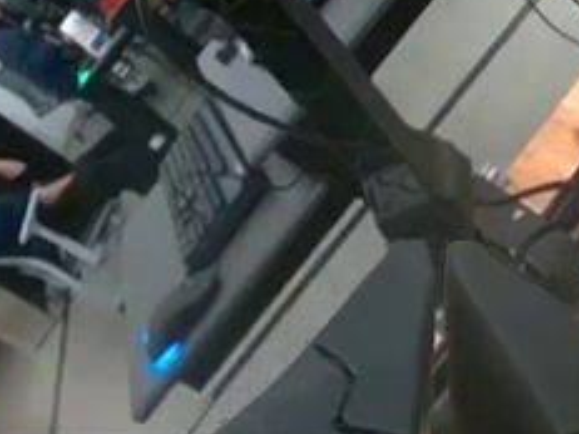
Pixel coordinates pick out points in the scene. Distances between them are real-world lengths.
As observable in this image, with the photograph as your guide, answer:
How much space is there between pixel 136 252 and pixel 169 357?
337 mm

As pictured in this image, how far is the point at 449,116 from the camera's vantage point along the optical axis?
102.65 inches

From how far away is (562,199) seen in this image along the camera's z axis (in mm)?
626

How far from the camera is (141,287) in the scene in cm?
114.2

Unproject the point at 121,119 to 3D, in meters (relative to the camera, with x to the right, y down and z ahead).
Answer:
(-0.740, -0.442, 3.675)

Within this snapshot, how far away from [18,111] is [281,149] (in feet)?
13.86

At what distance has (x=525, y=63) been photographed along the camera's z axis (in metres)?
2.41

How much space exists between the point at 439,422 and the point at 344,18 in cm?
47.7

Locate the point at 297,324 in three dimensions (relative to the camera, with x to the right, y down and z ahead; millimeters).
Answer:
(11, 118, 919)

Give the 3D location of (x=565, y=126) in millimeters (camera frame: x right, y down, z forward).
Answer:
(246, -80, 700)

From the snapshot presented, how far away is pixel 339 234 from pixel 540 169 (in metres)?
0.30

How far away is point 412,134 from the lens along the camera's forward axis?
53.3 centimetres

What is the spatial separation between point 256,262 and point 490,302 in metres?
0.85

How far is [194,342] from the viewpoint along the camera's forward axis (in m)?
0.94

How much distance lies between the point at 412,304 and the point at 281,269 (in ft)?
2.78

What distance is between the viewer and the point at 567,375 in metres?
0.07

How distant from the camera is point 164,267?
109.8 cm

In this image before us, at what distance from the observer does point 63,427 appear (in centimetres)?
372.0
